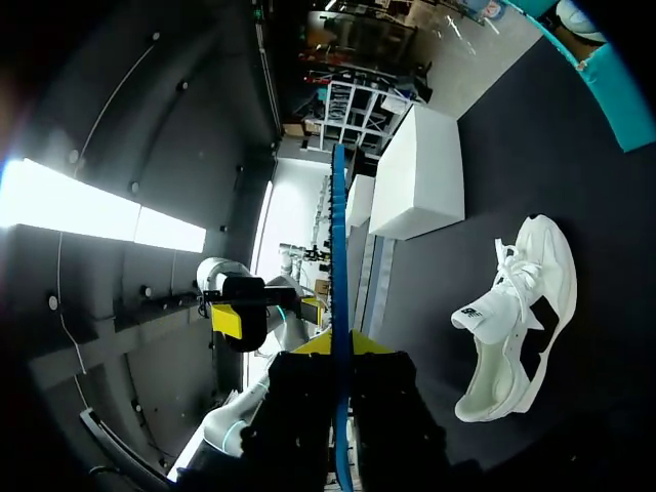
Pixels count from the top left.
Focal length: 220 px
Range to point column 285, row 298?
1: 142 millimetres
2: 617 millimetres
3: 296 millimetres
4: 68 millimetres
3
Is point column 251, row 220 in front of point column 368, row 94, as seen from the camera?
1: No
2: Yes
1
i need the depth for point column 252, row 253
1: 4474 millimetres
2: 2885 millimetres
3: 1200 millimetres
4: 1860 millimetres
1
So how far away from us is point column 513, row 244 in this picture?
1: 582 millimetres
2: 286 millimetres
2
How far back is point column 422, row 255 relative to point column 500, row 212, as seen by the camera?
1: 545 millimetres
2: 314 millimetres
2
